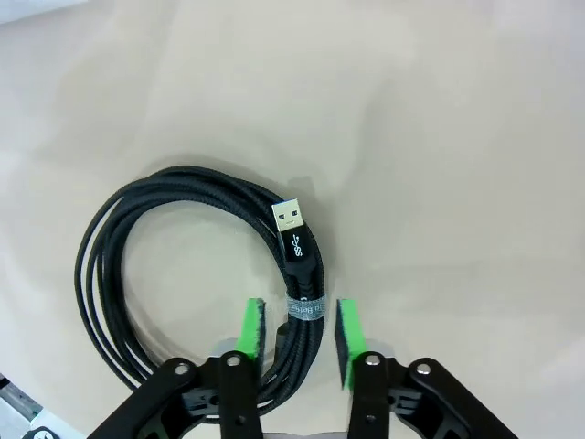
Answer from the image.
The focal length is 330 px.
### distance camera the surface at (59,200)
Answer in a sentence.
The depth is 18.6 cm.

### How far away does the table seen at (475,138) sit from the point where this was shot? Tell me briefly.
13.9 cm or so.

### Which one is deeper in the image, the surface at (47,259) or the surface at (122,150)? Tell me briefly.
The surface at (47,259), by depth.

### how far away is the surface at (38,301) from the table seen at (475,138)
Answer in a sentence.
That's roughly 33.5 cm.

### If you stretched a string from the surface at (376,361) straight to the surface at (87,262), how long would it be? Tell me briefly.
~19.3 cm

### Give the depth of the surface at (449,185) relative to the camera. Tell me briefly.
Maybe 14.8 cm.

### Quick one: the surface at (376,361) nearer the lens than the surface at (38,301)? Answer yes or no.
yes

